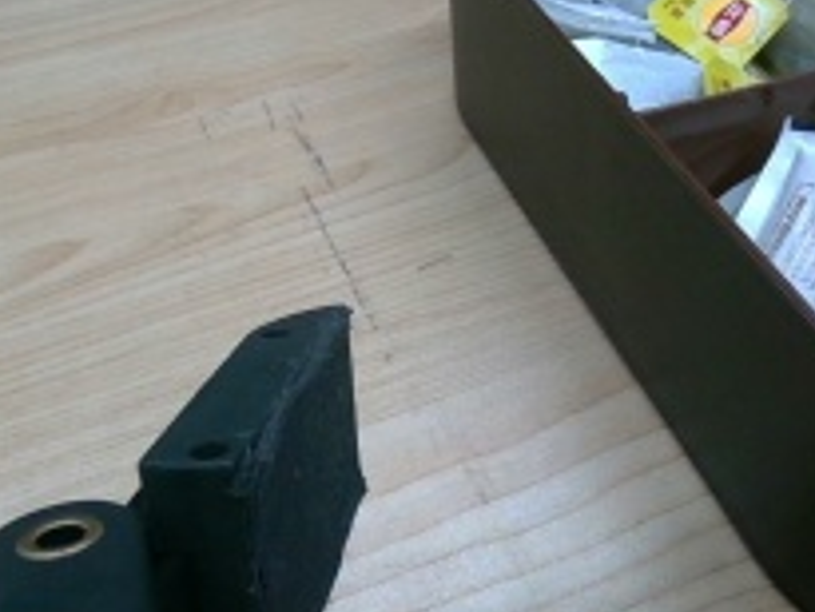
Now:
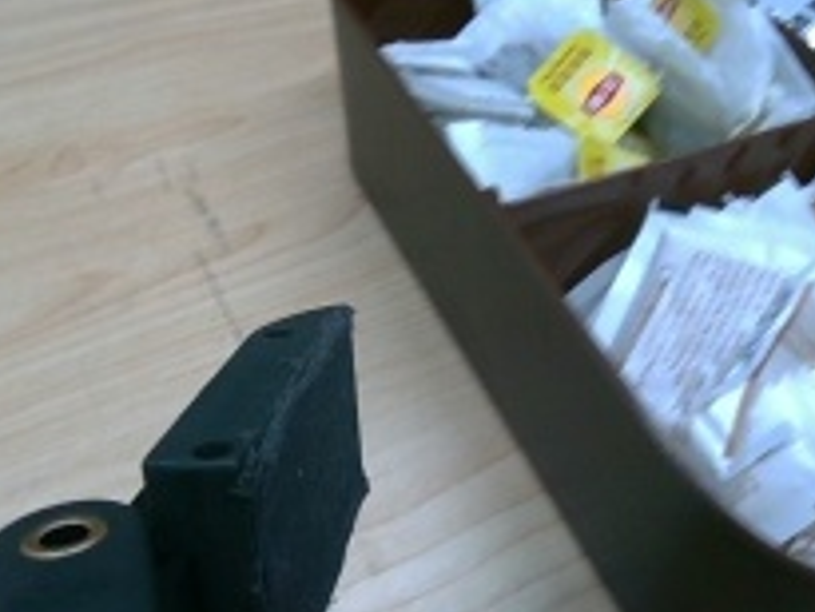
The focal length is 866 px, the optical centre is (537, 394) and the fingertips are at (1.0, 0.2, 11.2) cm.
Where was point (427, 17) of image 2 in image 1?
out of view
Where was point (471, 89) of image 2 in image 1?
[592, 11]
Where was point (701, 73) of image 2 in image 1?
out of view
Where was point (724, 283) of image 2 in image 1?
out of view
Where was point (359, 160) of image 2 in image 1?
[466, 102]
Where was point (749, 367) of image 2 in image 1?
out of view
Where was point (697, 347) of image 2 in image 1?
out of view
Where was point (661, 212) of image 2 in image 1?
[796, 132]
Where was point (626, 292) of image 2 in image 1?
[758, 212]
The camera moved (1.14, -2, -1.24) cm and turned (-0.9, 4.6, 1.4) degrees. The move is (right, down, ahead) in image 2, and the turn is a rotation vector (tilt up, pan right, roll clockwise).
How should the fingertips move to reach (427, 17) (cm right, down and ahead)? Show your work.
Same point in image 1: out of view, so can't triangulate
Depth by eye ≈ 28.0 cm
Right of the camera = (x - centre x) · depth / focal length = (427 - 537) · 28.0 / 866 = -3.6 cm
Down from the camera = (y - centre y) · depth / focal length = (17 - 394) · 28.0 / 866 = -12.2 cm
From the fingertips = (right, down, depth) - fingertips = (-3.6, -12.2, 28.0) - (1.0, 0.2, 11.2) = (-4.6, -12.4, 16.8) cm
Between the fingers? no
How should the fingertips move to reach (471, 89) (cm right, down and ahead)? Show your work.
Same point in image 1: (592, 11)
Lens distortion: small
Without the rotation = (592, 11) rotated by (0.9, -4.6, -1.4) degrees = (513, -5)
Disparity in y = -5 - 89 = -94 px
Pixels from centre = -5 - 394 = -399 px
Depth = (focal length · move down - pixels from centre · move ahead) / disparity = (866 · (-2) - (-399) · (-1.24)) / (-94) = (-1732 - 494.76) / (-94) = -2226.76 / (-94) = 23.7 cm
Right of the camera = (x - centre x) · depth / focal length = (471 - 537) · 23.7 / 866 = -1.8 cm
Down from the camera = (y - centre y) · depth / focal length = (89 - 394) · 23.7 / 866 = -8.3 cm
From the fingertips = (right, down, depth) - fingertips = (-1.8, -8.3, 23.7) - (1.0, 0.2, 11.2) = (-2.8, -8.5, 12.5) cm
Between the fingers? no
